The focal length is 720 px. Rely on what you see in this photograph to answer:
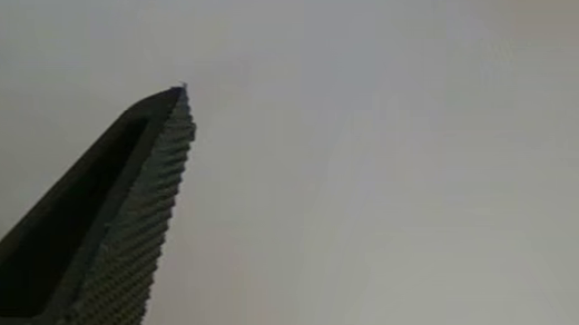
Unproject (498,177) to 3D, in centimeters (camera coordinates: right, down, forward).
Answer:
(9.3, 0.7, 31.2)

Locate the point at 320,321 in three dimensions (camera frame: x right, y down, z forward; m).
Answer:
(0.022, 0.110, 0.503)

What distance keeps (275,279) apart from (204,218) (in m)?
0.065

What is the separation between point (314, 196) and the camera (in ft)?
1.279

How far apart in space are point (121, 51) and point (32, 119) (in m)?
0.124

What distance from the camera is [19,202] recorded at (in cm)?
57.8

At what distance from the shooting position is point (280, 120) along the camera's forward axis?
35.7 cm

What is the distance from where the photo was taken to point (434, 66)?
285 mm

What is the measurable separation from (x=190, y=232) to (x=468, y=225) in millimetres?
209

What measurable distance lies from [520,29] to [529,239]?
0.121m

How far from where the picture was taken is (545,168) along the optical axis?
29.4cm

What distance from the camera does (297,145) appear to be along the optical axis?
0.366m

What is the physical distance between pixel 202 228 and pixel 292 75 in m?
0.180

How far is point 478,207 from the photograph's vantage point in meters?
0.333

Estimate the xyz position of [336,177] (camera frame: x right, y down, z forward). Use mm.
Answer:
(25, 8, 369)

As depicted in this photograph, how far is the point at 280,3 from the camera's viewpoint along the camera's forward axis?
0.301 m

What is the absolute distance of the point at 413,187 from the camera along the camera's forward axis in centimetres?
34.6

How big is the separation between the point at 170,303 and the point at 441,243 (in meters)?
0.299
